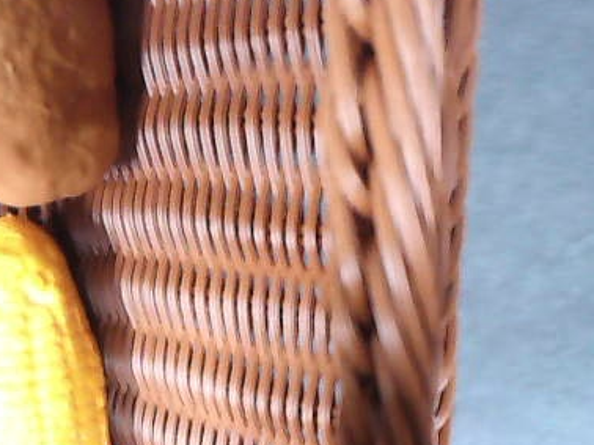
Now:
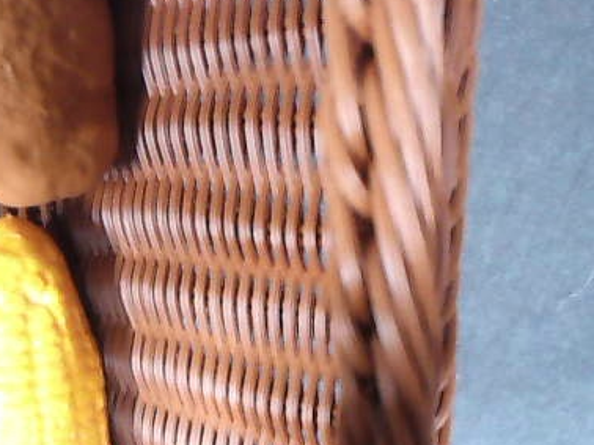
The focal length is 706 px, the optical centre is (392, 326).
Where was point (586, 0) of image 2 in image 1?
out of view
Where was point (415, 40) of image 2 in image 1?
moved
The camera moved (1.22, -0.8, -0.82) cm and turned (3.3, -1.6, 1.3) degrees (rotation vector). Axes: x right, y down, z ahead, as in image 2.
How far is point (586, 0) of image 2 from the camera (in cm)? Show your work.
Same point in image 1: out of view, so can't triangulate
Depth by eye ≈ 30.8 cm
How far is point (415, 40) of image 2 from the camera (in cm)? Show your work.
Same point in image 1: it moved, so can't triangulate
Depth by eye ≈ 8.8 cm
